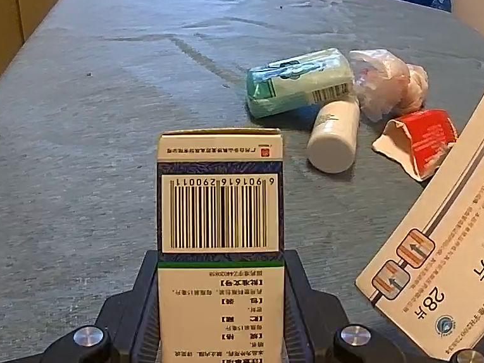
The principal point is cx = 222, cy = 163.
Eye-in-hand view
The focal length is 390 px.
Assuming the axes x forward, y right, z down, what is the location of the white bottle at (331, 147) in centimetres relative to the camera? 22.7, 6.6, -0.8
